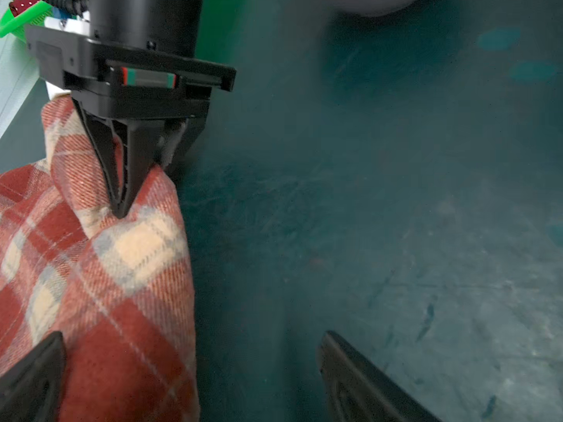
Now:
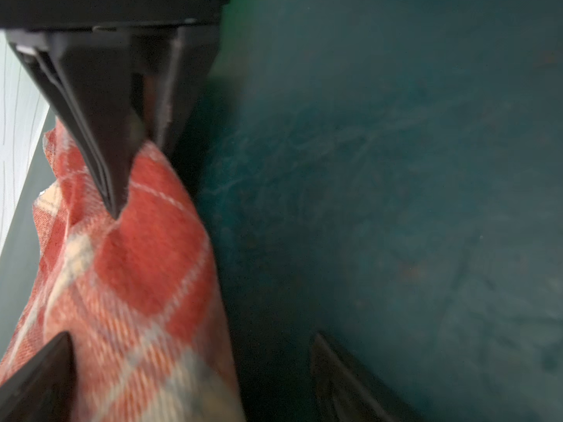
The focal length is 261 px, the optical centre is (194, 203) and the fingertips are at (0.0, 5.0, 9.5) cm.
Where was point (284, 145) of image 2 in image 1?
[248, 179]
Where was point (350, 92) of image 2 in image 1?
[292, 155]
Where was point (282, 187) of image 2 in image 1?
[245, 206]
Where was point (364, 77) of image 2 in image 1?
[301, 148]
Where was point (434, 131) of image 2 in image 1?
[334, 185]
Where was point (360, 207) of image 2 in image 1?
[291, 223]
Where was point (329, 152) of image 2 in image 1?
[277, 188]
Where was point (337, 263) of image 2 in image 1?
[276, 256]
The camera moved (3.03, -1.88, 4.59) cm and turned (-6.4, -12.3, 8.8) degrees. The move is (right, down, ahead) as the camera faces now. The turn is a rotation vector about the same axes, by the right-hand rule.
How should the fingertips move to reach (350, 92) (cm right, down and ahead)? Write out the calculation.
Match in image 1: (292, 155)
Lens distortion: small
With the camera's turn undone = (292, 155) rotated by (6.4, 12.3, -8.8) degrees = (355, 95)
Shift in x = 355 − 350 = 5 px, too small to triangulate
Estimated depth ≈ 11.1 cm
Right of the camera ≈ 6.6 cm
Down from the camera ≈ -4.4 cm
Offset = (right, down, depth) − fingertips = (6.6, -4.4, 11.1) − (0.0, 5.0, 9.5) = (6.6, -9.4, 1.6) cm
Between the fingers? no
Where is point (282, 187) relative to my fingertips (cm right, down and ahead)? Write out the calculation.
Match in image 1: (245, 206)
Lens distortion: small
With the camera's turn undone = (245, 206) rotated by (6.4, 12.3, -8.8) degrees = (305, 163)
Shift in y = 163 − 187 = -24 px
Pixels from centre = 163 − 203 = -40 px
Depth = (focal length × move down − pixels from centre × move ahead) ÷ shift = (261 × (-1.88) − (-40) × 4.59) ÷ (-24) = (-490.68 − (-183.6)) ÷ (-24) = -307.08 ÷ (-24) = 12.8 cm
Right of the camera = (x − centre x) × depth ÷ focal length = (282 − 194) × 12.8 ÷ 261 = 4.3 cm
Down from the camera = (y − centre y) × depth ÷ focal length = (187 − 203) × 12.8 ÷ 261 = -0.8 cm
Offset = (right, down, depth) − fingertips = (4.3, -0.8, 12.8) − (0.0, 5.0, 9.5) = (4.3, -5.8, 3.3) cm
Between the fingers? no
